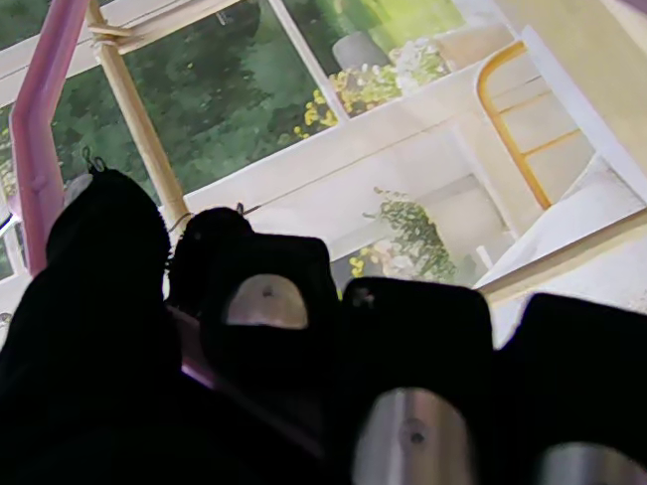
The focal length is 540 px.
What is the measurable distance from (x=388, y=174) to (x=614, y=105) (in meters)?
0.21

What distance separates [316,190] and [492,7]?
294 millimetres

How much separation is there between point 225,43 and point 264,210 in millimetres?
214

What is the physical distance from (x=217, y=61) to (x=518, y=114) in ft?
1.12

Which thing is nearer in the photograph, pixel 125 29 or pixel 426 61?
pixel 125 29

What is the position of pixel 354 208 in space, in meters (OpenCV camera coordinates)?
(0.030, -0.038, 0.603)

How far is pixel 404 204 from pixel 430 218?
31 millimetres

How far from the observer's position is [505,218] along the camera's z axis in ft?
2.02

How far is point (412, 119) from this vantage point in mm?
626

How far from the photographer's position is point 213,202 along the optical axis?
0.60 meters

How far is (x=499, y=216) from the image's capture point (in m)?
0.61

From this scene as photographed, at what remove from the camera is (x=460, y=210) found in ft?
2.01

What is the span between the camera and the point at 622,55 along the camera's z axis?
1.519 feet

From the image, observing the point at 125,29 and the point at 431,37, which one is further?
the point at 431,37

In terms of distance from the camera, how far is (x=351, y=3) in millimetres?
651

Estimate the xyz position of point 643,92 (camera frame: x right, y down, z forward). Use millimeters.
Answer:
(240, -116, 462)

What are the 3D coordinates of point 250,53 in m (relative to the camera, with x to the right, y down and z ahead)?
(-0.086, -0.226, 0.631)

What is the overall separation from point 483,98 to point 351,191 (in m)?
0.18

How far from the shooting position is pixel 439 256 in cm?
60.1

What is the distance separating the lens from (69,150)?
591mm
